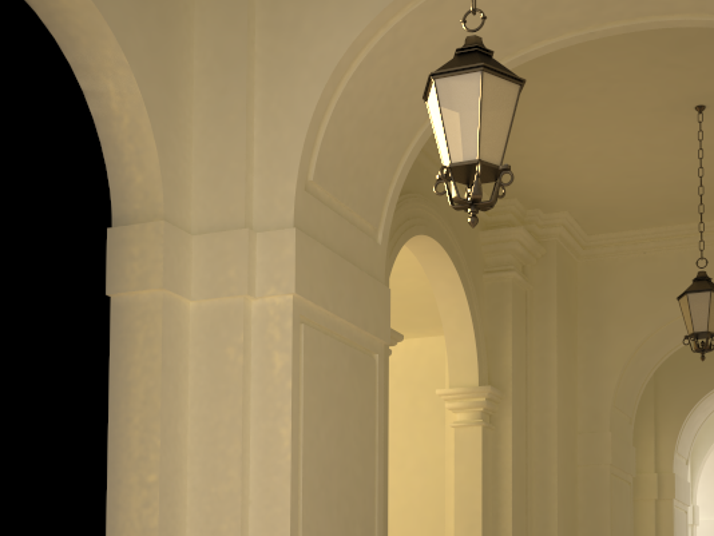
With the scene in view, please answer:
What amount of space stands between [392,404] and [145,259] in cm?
1425

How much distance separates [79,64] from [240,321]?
1.79m

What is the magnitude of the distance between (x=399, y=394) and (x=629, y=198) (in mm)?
8145

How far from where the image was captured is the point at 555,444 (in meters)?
14.4

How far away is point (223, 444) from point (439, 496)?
13.7 metres

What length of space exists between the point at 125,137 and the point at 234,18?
3.65 feet

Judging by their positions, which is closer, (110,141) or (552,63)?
(110,141)

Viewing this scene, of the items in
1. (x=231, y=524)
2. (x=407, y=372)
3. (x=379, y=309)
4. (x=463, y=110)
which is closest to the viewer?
(x=463, y=110)

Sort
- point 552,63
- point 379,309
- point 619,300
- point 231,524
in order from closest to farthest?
point 231,524 < point 379,309 < point 552,63 < point 619,300

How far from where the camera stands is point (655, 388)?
64.1 ft

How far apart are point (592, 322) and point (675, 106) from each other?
423 cm

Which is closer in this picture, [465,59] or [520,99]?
[465,59]

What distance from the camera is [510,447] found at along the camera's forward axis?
13822mm

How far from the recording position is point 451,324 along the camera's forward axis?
13.9 meters

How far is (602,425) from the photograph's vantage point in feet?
49.8

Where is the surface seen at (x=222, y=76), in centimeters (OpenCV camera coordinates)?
(-86, -120, 825)

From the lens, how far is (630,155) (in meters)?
13.3

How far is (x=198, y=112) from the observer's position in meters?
8.26

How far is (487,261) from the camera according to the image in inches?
577

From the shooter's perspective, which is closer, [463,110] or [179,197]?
[463,110]

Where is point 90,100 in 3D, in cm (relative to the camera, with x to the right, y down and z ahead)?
(-165, -99, 793)

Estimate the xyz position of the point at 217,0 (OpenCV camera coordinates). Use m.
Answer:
(-0.89, -1.69, 8.43)

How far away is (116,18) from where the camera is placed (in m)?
7.67
